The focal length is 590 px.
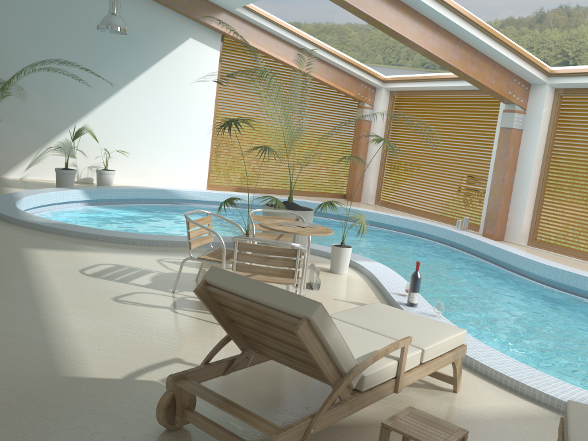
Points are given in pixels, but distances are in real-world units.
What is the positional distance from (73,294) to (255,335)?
2.61 meters

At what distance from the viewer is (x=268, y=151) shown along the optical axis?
6.41 meters

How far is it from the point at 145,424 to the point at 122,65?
432 inches

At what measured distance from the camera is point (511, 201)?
37.5ft

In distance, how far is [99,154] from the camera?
12.7 m

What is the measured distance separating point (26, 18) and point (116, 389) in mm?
10561

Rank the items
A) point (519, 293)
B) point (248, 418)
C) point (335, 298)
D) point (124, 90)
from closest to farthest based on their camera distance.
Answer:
point (248, 418) < point (335, 298) < point (519, 293) < point (124, 90)

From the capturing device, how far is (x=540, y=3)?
58.5 ft

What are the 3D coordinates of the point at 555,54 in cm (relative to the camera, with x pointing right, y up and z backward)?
(791, 501, -1762)

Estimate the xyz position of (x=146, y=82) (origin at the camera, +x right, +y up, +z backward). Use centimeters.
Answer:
(-325, 305, -1294)

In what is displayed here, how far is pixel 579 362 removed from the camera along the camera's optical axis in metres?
5.59

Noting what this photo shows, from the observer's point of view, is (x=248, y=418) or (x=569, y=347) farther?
(x=569, y=347)

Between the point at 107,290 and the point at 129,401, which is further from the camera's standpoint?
the point at 107,290

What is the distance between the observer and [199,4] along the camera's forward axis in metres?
12.9

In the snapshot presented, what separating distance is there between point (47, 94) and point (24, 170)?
1631mm

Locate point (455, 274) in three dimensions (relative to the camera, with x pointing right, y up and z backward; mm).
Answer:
(2478, -838, -8986)

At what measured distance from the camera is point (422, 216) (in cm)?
1401

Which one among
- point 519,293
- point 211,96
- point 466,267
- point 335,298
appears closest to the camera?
point 335,298

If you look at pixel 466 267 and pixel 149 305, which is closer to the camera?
pixel 149 305

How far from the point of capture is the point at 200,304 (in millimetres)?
5134

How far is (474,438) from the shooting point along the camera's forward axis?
129 inches

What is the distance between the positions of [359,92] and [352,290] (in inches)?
390

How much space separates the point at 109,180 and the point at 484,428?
411 inches
